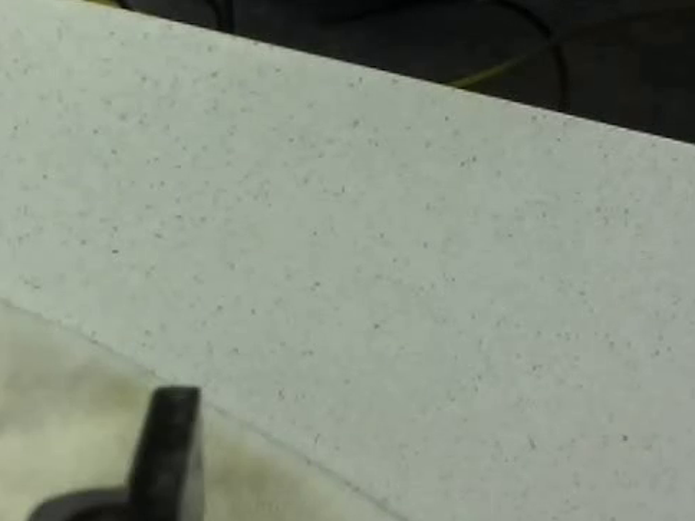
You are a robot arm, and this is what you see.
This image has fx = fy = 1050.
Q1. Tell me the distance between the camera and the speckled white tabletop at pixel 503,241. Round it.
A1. About 50 cm

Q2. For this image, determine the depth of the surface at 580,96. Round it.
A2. About 142 cm

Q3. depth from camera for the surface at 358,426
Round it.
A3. About 48 cm

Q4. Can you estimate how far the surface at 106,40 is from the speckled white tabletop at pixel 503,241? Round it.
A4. About 20 cm

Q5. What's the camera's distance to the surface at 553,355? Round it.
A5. About 51 cm

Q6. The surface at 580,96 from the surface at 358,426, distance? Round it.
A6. About 102 cm

